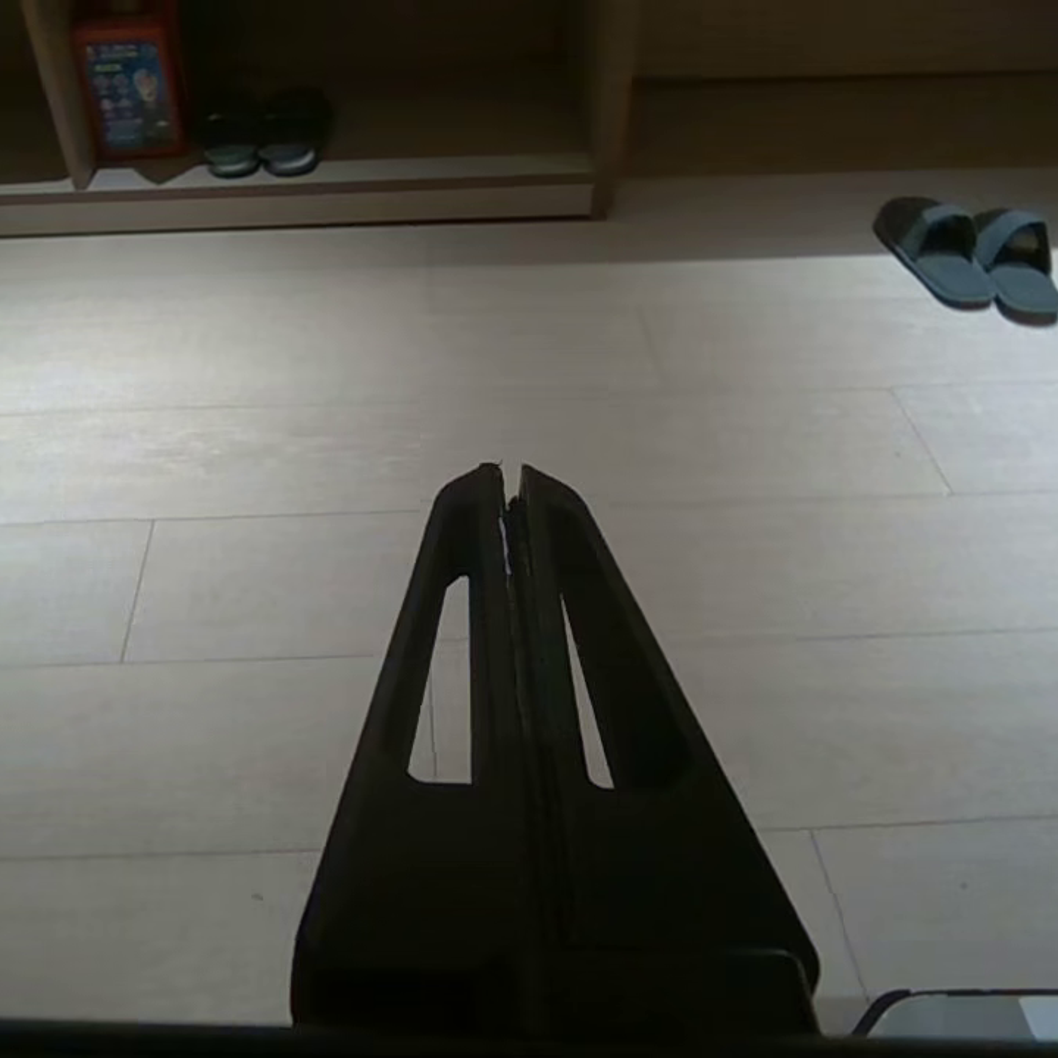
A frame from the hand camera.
For the slipper at (926,229), the width is 0.11 meters.
Measured from the camera, the slipper at (926,229) is 1.38 meters away.
